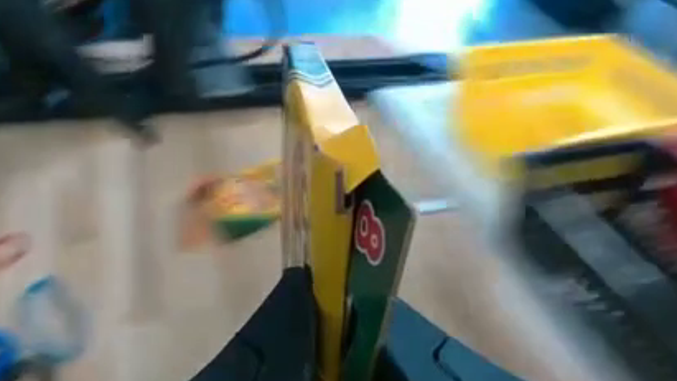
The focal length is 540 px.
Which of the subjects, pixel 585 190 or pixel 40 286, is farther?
pixel 40 286

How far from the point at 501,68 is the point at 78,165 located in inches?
15.34

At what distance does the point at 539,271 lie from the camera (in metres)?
0.296

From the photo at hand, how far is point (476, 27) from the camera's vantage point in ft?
10.112

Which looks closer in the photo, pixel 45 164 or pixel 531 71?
pixel 531 71

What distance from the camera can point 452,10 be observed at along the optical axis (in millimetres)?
3229

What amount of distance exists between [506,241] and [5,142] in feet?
1.573

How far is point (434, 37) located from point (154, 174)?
2604 mm

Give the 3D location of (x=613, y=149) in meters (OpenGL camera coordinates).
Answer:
(0.152, 0.023, -0.314)

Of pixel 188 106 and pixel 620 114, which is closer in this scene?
pixel 620 114

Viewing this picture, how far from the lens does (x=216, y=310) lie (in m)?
0.404

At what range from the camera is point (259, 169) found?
1.754 ft

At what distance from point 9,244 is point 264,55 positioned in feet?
1.290

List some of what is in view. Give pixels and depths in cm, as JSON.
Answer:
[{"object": "crayon box", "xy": [328, 197], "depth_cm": 7.7}]

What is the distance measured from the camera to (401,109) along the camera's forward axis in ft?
1.339

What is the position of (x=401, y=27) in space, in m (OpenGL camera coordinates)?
(0.324, 0.869, -2.939)

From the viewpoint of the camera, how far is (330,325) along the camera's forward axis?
0.083 meters

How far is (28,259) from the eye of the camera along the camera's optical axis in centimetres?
40.7
